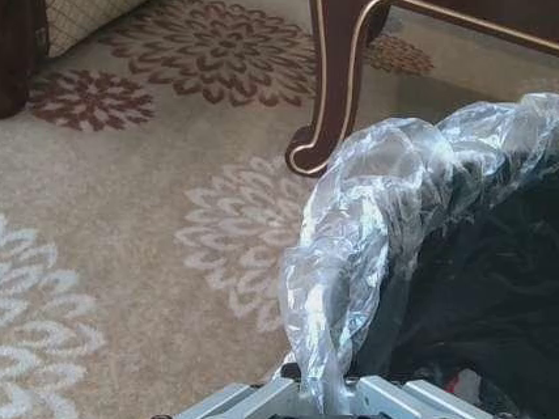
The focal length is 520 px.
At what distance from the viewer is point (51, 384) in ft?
1.685

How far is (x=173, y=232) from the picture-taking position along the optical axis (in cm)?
72.7

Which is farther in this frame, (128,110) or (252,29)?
(252,29)

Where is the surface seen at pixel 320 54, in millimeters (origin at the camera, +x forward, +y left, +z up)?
(785, -60, 228)

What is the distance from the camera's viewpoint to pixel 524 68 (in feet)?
5.387

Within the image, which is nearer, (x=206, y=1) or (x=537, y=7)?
(x=537, y=7)

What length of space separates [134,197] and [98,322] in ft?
0.773

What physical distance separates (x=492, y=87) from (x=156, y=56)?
0.907 metres

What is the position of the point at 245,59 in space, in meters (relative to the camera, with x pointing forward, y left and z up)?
(1.227, 0.078, 0.343)

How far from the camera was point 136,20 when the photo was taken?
4.147ft

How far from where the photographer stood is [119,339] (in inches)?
22.46

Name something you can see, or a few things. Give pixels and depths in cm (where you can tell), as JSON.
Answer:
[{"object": "curved table leg", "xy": [333, 63], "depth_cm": 78.6}, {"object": "trash bin", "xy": [549, 326]}]

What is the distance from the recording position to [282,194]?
85.0 centimetres

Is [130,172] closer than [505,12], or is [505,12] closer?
[505,12]

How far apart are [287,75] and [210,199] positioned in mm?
517

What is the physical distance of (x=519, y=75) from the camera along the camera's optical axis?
1.576 meters

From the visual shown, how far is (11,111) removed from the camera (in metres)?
0.858

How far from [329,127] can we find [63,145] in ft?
1.383
